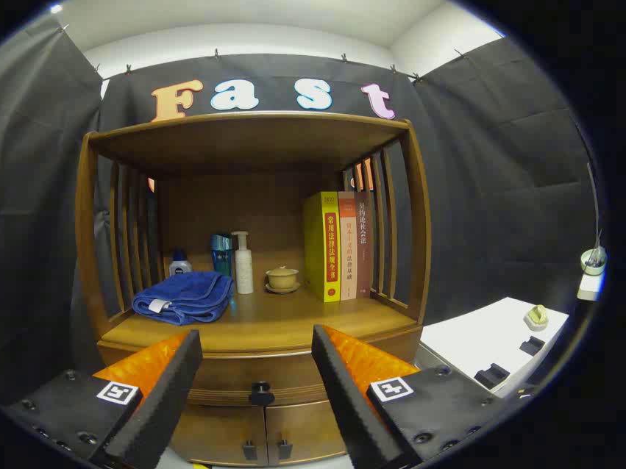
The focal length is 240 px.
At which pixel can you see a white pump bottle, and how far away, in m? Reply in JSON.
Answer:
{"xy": [243, 263], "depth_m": 0.604}

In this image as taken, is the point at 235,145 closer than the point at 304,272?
Yes

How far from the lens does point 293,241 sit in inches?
27.01

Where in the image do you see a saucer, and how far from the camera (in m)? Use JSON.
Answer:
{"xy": [283, 290], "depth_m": 0.597}

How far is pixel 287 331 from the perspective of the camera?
14.91 inches

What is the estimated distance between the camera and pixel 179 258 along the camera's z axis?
0.565 metres

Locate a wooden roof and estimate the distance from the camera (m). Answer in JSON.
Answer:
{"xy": [251, 129], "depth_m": 0.377}

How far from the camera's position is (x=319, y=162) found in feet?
2.059

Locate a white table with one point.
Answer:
(487, 337)

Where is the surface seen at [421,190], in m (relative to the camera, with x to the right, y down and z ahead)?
(0.195, -0.087, 0.388)

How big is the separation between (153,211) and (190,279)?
269mm

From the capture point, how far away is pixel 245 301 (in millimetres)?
533

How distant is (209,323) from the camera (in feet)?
1.278

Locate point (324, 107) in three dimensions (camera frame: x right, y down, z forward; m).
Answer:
(0.083, -0.657, 0.959)

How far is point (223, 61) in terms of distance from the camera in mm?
823

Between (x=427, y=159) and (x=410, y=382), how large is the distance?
1.306 meters

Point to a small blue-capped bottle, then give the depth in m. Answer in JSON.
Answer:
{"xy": [180, 262], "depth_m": 0.560}

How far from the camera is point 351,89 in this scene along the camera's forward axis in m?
1.026

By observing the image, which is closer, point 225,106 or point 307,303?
point 307,303

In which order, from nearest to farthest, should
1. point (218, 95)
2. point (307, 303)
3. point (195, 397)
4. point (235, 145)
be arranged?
point (195, 397) < point (235, 145) < point (307, 303) < point (218, 95)

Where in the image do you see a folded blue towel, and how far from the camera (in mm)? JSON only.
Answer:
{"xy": [184, 298], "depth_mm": 388}

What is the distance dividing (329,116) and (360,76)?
1.069m

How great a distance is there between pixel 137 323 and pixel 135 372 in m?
0.386
